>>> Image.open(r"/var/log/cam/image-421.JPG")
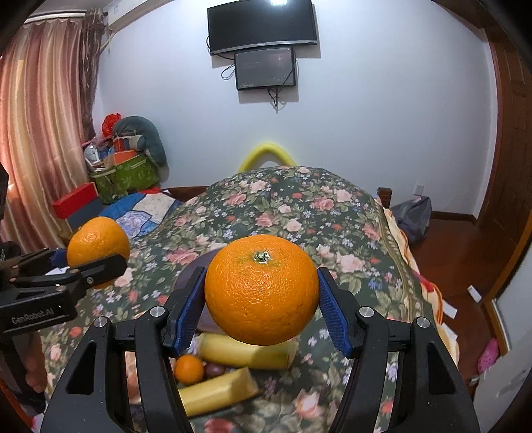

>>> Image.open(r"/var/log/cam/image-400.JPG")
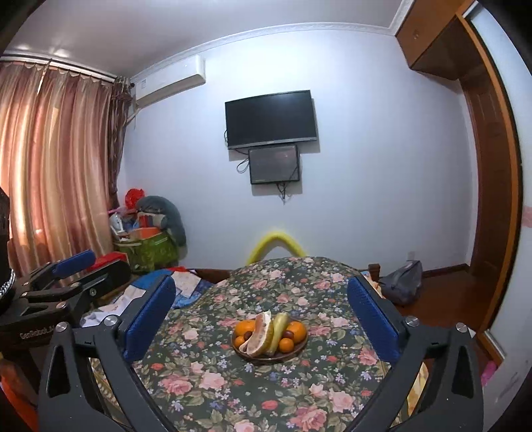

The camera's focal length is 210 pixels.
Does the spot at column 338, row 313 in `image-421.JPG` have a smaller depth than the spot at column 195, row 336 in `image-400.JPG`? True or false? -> True
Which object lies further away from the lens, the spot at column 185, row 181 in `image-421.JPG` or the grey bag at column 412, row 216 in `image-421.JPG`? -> The spot at column 185, row 181 in `image-421.JPG`
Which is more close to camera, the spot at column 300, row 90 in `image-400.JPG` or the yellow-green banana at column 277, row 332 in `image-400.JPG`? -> The yellow-green banana at column 277, row 332 in `image-400.JPG`
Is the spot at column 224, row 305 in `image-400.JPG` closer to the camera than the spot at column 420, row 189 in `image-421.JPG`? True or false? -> True
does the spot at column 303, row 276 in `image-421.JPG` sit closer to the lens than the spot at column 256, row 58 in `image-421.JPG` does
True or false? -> True
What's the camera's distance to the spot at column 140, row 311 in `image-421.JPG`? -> 0.257 meters
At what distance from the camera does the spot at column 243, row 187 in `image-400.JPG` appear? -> 1.725 meters
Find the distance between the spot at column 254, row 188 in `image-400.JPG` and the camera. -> 1.705 meters
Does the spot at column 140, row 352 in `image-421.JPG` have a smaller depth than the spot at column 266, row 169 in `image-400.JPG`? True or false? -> True
